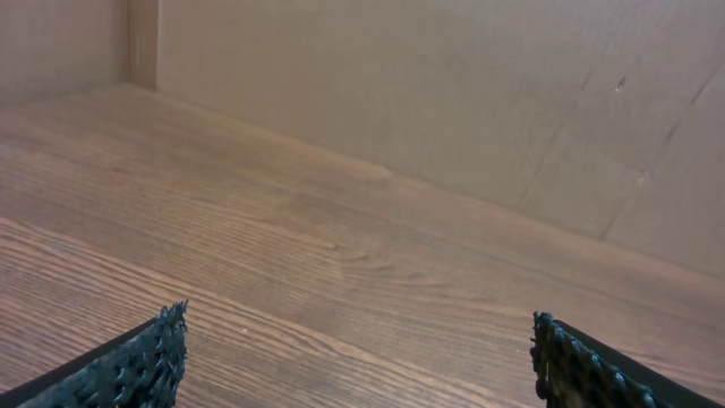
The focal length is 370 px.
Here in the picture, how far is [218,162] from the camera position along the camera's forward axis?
499 millimetres

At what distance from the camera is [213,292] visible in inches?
12.22

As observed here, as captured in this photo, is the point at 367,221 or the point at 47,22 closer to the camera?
the point at 367,221

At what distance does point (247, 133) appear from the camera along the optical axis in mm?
603

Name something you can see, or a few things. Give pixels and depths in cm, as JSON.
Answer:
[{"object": "cardboard wall", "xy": [453, 91], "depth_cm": 56.2}]

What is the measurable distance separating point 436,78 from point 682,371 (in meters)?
0.46

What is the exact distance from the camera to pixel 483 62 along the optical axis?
53.8cm

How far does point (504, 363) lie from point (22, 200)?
473 mm

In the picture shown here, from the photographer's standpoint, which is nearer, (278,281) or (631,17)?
(278,281)

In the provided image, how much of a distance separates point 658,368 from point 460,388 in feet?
0.78

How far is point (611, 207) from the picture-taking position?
585 millimetres

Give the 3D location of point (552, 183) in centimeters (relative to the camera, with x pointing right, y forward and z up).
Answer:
(30.3, 58.8, 3.5)

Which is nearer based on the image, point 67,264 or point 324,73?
point 67,264

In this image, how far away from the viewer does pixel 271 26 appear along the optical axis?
22.71 inches

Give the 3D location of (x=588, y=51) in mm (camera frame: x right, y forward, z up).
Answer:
(313, 506, 213)

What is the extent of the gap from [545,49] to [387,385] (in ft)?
1.61

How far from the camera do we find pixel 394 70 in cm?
56.7

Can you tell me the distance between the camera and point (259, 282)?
1.093 ft
